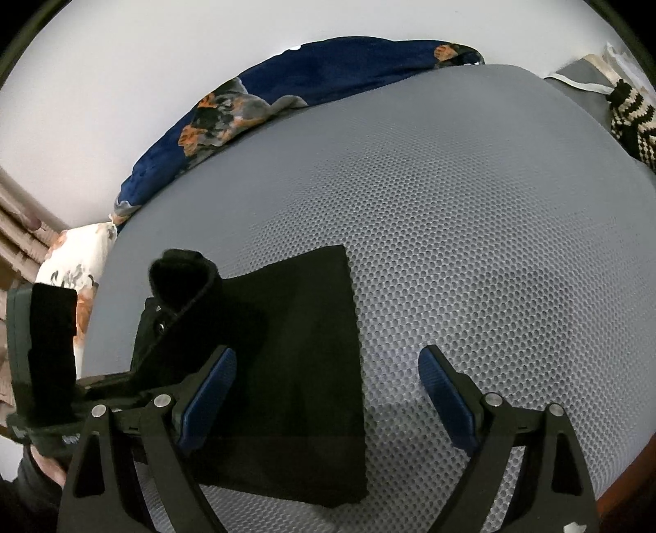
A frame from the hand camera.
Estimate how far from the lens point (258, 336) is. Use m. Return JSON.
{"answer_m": 0.187}
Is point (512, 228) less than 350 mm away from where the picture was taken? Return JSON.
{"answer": true}
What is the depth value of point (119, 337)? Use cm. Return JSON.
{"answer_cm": 32.4}
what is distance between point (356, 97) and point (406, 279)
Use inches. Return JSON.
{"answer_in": 14.5}
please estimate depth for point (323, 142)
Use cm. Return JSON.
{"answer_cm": 32.5}
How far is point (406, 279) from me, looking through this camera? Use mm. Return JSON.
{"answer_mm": 179}
